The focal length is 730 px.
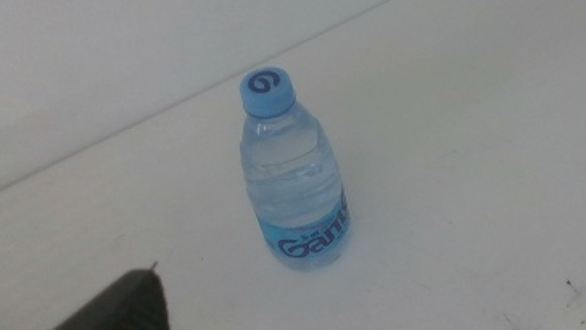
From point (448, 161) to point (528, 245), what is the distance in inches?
3.95

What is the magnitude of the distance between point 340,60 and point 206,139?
14.6 centimetres

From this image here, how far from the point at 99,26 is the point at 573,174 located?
0.397 metres

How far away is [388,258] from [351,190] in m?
0.072

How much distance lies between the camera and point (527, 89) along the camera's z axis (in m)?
0.611

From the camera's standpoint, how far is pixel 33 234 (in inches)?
24.84

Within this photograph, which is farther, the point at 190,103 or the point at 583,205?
the point at 190,103

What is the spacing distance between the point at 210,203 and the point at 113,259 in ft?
0.277

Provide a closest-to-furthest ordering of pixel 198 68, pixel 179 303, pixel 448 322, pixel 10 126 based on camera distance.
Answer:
pixel 448 322, pixel 179 303, pixel 10 126, pixel 198 68

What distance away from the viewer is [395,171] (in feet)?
1.924

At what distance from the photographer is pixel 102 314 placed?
10.2 centimetres

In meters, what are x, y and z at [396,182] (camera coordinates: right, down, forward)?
(0.083, 0.014, 0.579)

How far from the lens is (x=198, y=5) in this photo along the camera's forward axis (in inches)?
25.15

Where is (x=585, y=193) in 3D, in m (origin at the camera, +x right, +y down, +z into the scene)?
(0.219, 0.022, 0.530)

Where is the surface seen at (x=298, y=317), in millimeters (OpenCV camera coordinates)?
(4, 107, 521)

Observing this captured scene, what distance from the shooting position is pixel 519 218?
1.738 ft

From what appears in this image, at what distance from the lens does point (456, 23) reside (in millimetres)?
688

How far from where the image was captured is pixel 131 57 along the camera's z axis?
2.110 feet

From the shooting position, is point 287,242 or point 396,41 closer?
point 287,242

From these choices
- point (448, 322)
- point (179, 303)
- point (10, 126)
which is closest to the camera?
point (448, 322)

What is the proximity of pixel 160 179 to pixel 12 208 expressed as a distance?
12.8 cm

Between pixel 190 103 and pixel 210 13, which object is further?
pixel 190 103

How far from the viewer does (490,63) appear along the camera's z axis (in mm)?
642
